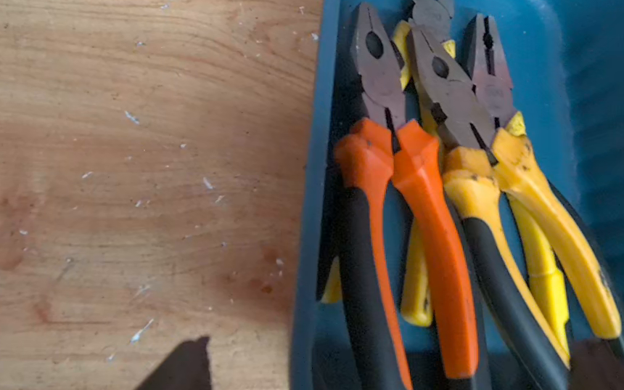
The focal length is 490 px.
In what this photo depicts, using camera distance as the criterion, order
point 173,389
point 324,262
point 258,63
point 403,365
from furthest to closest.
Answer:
point 258,63
point 324,262
point 403,365
point 173,389

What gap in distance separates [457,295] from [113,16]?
0.582 ft

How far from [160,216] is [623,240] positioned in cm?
19.9

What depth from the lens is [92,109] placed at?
20.5cm

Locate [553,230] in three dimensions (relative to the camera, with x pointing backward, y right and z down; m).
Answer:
(-0.206, 0.105, 0.014)

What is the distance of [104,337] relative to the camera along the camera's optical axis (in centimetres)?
19.5

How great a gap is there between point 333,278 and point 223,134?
0.238 feet

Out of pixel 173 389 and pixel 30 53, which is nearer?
pixel 173 389

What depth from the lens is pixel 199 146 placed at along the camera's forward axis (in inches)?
8.34

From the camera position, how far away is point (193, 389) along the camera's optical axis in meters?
0.098

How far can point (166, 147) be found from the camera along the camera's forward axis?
209mm

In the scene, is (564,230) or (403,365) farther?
(564,230)

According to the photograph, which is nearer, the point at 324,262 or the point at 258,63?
the point at 324,262

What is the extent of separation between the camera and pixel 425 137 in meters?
0.199

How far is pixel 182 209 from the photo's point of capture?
0.679 ft

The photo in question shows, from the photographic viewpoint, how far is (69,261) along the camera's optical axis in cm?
19.7

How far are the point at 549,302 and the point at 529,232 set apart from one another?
1.13 inches

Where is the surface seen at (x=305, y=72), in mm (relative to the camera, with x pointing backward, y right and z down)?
(-227, -2, -54)

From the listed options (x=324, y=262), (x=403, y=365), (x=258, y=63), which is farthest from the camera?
(x=258, y=63)

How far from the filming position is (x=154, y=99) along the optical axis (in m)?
0.211

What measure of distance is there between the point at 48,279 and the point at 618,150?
240 mm

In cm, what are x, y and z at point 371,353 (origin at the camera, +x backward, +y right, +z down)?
(-17.2, 2.1, 4.7)
